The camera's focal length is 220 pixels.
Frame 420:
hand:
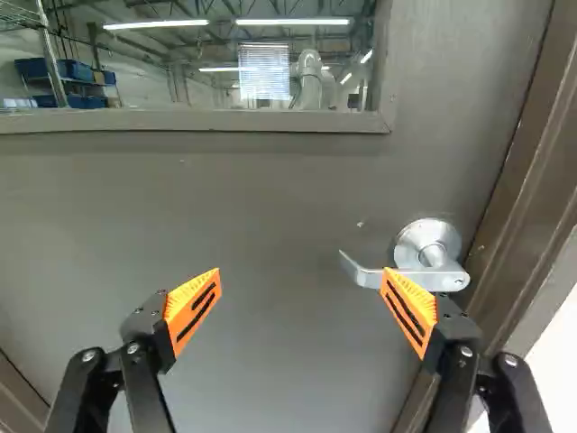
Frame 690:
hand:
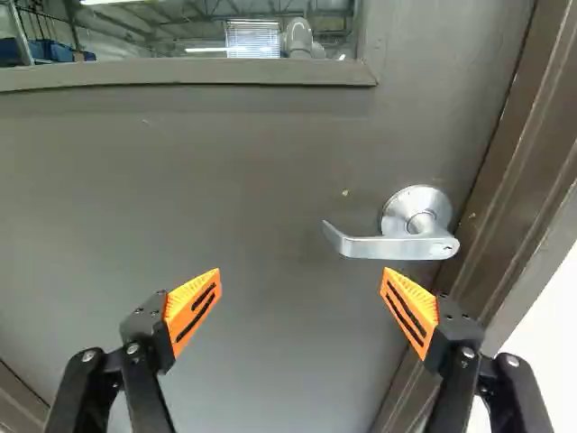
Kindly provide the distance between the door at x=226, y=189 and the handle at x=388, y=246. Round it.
8 inches

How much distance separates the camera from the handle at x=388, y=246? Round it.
10 inches

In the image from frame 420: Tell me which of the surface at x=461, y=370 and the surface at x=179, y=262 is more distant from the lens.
The surface at x=179, y=262

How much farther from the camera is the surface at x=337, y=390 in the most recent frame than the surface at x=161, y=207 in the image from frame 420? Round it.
7 inches

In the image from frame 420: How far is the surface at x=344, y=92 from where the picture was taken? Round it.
9 inches

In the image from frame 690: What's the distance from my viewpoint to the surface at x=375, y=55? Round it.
8 inches

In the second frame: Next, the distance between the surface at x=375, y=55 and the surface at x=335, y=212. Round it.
7 inches

